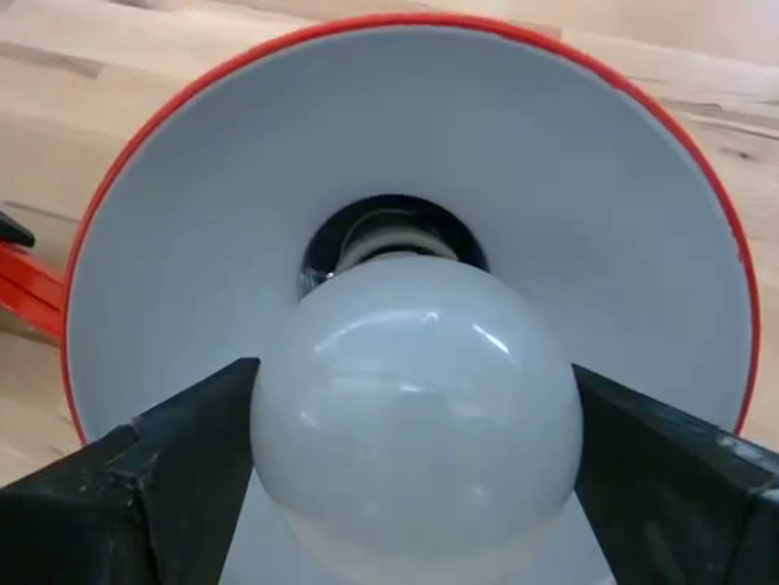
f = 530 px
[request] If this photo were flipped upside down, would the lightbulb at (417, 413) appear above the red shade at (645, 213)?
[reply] yes
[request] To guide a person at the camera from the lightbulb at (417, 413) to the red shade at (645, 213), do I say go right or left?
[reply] right
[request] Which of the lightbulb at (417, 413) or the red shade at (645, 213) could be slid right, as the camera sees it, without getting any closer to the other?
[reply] the red shade
